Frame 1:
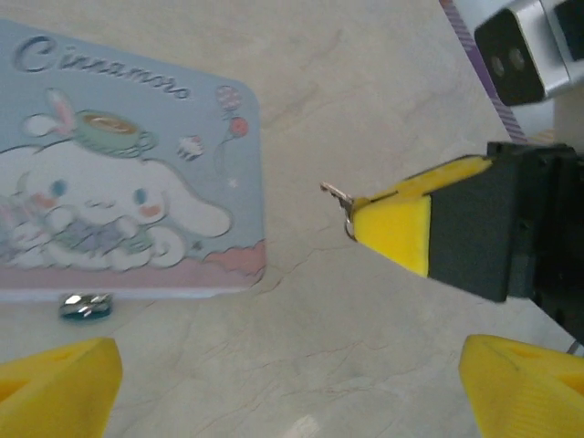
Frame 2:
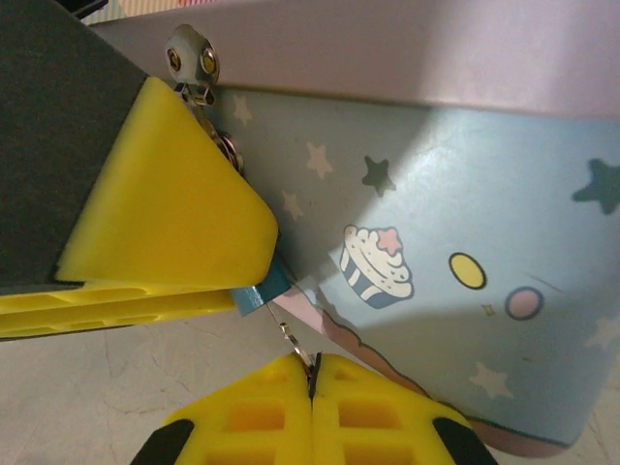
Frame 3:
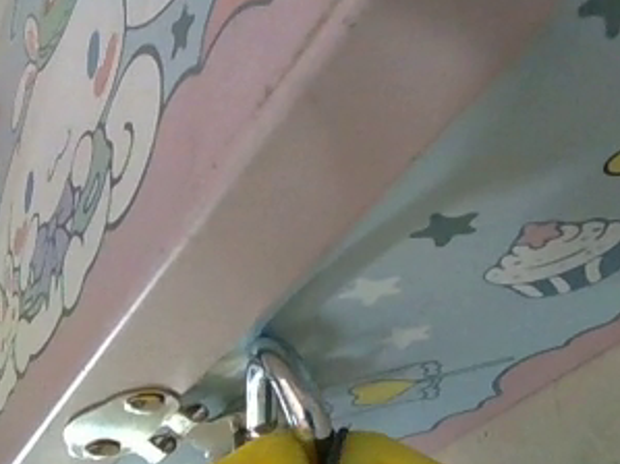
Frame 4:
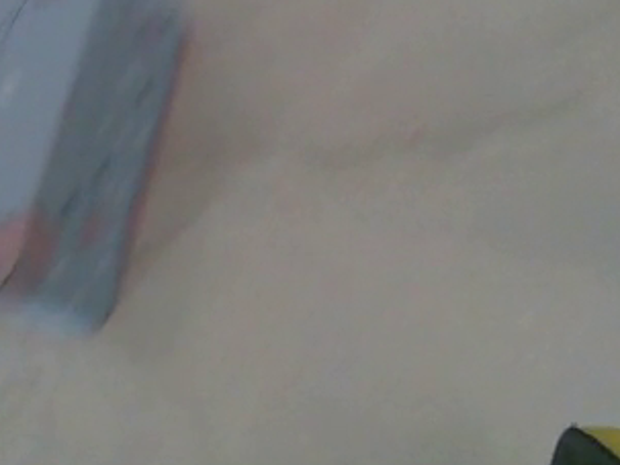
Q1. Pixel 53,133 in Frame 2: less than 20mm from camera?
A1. Nope.

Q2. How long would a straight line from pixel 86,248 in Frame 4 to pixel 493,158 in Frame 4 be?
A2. About 130mm.

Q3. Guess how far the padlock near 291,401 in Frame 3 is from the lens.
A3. About 95mm.

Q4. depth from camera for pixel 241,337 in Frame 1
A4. About 255mm.

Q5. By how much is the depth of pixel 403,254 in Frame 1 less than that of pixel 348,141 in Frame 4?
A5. 119mm.

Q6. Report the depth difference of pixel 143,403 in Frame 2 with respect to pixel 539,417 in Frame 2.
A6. About 111mm.

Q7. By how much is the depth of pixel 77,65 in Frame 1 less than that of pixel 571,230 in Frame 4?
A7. 76mm.

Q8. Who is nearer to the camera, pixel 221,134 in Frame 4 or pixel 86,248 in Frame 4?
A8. Pixel 86,248 in Frame 4.

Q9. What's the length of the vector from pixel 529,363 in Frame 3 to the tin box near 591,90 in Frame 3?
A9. About 61mm.

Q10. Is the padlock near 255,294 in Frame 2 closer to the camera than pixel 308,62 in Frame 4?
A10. Yep.

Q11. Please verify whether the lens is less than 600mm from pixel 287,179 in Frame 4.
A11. Yep.

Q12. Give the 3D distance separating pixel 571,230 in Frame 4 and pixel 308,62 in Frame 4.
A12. About 101mm.

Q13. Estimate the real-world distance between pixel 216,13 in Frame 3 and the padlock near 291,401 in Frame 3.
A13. About 44mm.

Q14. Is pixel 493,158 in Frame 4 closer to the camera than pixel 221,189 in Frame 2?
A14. Nope.

